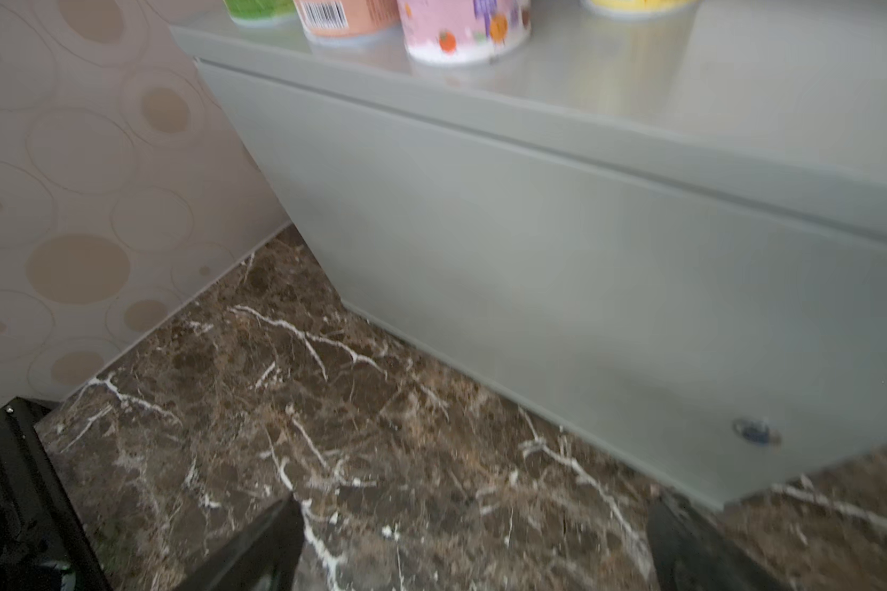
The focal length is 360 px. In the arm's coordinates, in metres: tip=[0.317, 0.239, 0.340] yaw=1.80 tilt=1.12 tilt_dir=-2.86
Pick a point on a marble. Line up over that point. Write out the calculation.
Marble: at (409, 437)
Spot straight below the gripper: (506, 575)
Error right in the picture: about -0.112 m
Error up in the picture: about 0.132 m
Picture right, in the arm's axes = (cos(yaw), sin(yaw)) = (cos(1.80), sin(1.80)) = (-0.227, 0.974)
Picture up, in the arm's axes = (-sin(yaw), cos(yaw)) = (-0.974, -0.227)
Move = error right * picture right + error up * picture up = -0.112 * (-0.227, 0.974) + 0.132 * (-0.974, -0.227) = (-0.103, -0.139) m
Goal = tip + move = (0.317, 0.239) + (-0.103, -0.139) = (0.214, 0.100) m
Length of the move = sqrt((-0.103)^2 + (-0.139)^2) = 0.173 m
Lined up before the move (within 0.02 m)? 0.173 >= 0.02, so no
